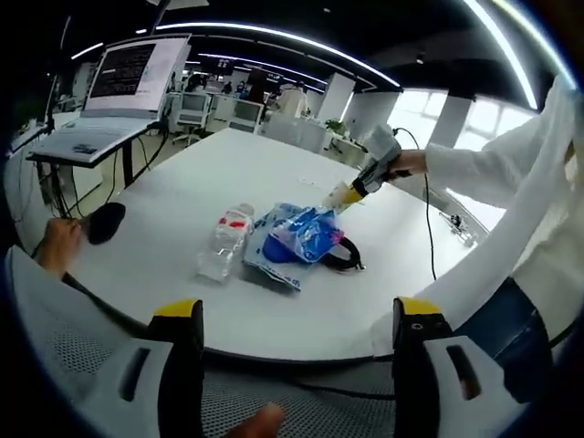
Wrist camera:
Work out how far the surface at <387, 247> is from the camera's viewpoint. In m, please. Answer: Roughly 0.52 meters.
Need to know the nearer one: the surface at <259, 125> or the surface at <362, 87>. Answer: The surface at <259, 125>.
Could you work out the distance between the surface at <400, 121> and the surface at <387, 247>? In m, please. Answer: Roughly 4.38 meters.
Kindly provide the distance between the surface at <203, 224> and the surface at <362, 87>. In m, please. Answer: Roughly 6.91 meters.
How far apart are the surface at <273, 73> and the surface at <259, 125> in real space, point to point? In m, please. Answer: Roughly 1.32 meters.
